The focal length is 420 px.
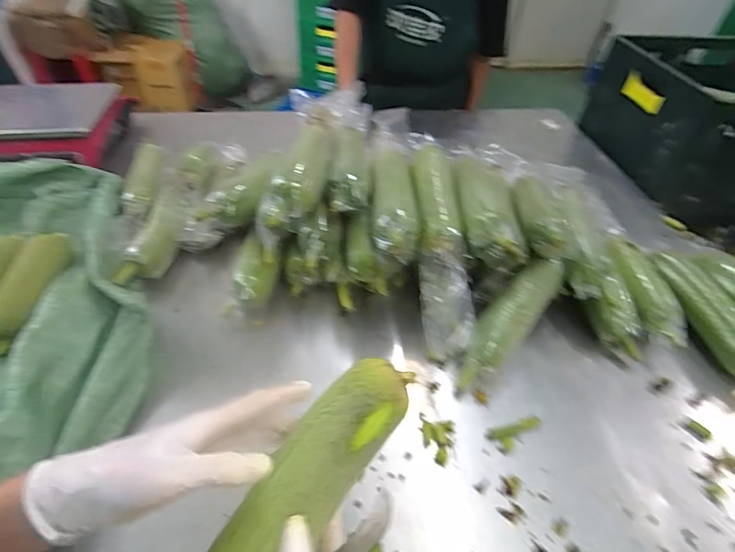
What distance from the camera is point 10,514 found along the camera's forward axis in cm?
25.6

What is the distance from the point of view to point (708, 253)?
71.9 centimetres

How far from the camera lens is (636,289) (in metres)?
0.615

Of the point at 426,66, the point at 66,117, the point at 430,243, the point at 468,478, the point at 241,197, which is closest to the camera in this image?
the point at 468,478

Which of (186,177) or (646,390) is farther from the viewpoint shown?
(186,177)

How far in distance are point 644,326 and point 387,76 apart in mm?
973

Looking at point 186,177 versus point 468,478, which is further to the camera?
point 186,177

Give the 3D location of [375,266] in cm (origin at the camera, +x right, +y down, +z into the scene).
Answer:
(1.1, -1.3, 58.6)

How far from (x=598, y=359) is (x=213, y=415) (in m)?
0.549

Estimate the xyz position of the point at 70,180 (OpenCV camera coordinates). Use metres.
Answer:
(-0.544, -0.175, 0.763)

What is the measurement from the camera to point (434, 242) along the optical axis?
0.554m

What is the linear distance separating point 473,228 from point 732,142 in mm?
670

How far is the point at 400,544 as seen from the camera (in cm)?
42.9

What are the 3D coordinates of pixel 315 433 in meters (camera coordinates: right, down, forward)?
(-0.038, 0.115, 0.304)

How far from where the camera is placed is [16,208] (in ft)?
2.479

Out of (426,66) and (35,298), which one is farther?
(426,66)

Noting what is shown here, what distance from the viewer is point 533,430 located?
0.518m

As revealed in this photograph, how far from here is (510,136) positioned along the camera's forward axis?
44.33 inches

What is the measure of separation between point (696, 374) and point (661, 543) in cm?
24.9

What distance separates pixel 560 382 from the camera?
1.886ft

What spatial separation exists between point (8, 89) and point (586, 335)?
1.232 m

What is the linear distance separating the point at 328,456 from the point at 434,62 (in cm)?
115.4

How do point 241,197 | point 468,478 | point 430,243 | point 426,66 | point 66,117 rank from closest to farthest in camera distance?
point 468,478, point 430,243, point 241,197, point 66,117, point 426,66
